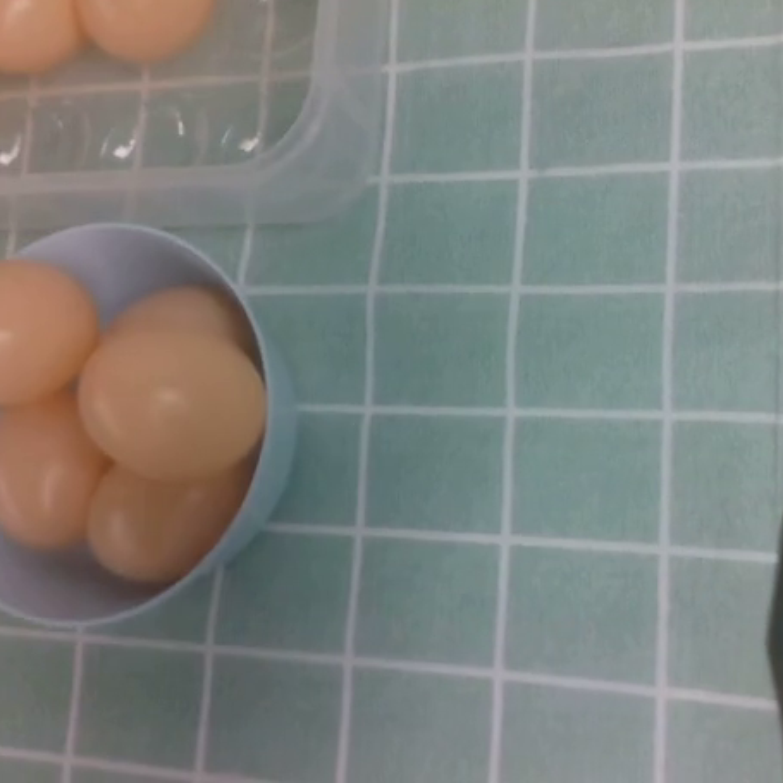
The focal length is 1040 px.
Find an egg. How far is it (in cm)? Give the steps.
Position in the image: (11, 331)
Edges: (10, 260), (10, 403)
Size in the image = 403 - 260 = 143 px
Actual size ≈ 4.3 cm
Depth = focal length · actual size / size in the image = 1040 · 4.3 / 143 = 31.3 cm
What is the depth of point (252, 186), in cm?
30.5
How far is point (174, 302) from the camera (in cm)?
32.5
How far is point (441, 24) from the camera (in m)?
0.352
